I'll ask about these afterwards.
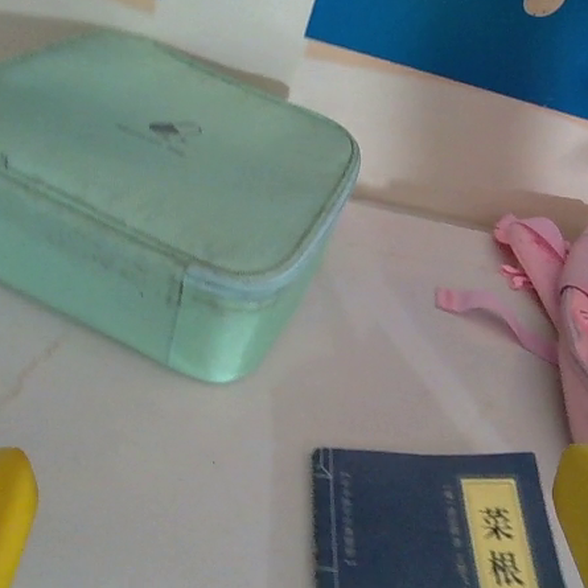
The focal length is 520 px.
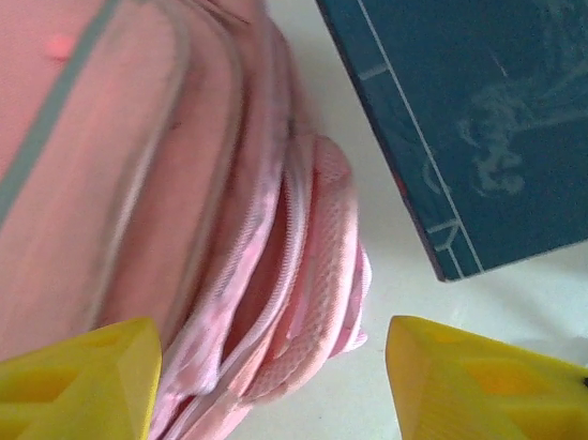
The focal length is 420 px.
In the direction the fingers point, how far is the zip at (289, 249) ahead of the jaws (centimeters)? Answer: 8.9
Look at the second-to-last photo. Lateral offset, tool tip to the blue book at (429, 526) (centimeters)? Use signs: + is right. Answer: +7.6
